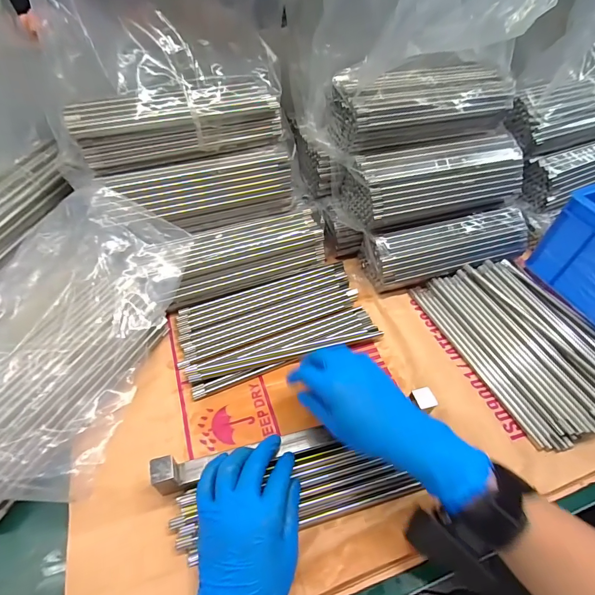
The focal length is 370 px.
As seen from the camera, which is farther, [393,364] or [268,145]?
[268,145]

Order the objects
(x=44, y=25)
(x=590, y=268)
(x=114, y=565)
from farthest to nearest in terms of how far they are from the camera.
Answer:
(x=590, y=268) → (x=44, y=25) → (x=114, y=565)

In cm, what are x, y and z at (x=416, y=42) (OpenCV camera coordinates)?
(12.7, -27.3, 40.0)

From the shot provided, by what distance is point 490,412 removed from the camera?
1.341ft

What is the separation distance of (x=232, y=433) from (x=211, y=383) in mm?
62

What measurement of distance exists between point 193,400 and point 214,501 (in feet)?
0.405

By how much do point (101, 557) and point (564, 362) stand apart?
1.673 ft

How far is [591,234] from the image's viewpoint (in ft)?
1.528

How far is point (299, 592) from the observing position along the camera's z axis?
0.302m

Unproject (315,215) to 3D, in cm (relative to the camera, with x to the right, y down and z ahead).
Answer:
(2.5, -11.4, 52.2)

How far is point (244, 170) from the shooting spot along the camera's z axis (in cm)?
47.4

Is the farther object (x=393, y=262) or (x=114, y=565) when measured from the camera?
(x=393, y=262)

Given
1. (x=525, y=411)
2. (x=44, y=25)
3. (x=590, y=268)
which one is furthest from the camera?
(x=590, y=268)

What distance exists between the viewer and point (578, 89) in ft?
1.838

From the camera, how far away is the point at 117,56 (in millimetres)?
380

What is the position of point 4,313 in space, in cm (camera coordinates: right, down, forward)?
(-26.0, 1.4, 33.1)

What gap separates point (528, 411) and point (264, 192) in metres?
0.405

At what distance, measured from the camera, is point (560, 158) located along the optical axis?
55.5 centimetres

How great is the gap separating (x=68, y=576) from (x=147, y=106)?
43.4cm

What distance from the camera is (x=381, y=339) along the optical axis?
1.553 ft

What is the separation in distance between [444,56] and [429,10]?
4.07 inches

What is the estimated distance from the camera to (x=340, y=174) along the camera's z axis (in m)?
0.509
